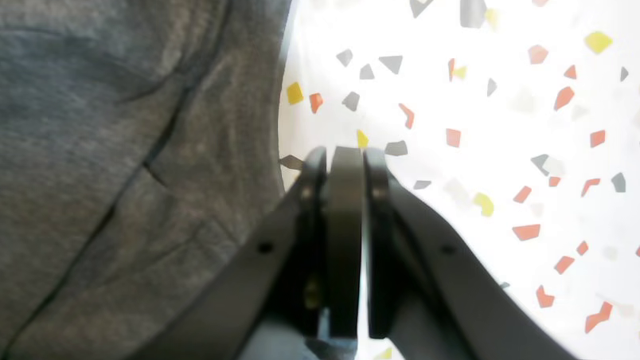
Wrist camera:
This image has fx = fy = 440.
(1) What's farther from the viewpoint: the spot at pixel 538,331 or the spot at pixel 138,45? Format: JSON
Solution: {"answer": "spot at pixel 138,45"}
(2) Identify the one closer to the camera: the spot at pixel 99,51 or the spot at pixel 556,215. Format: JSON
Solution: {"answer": "spot at pixel 99,51"}
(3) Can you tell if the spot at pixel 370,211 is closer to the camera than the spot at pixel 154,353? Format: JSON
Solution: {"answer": false}
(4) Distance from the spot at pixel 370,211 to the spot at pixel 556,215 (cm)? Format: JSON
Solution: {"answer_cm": 15.0}
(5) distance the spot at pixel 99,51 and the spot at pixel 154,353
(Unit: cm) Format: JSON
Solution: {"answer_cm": 13.9}
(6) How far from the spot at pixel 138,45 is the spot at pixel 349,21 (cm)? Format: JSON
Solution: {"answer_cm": 8.3}
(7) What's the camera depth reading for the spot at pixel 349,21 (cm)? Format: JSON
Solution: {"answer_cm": 19.1}
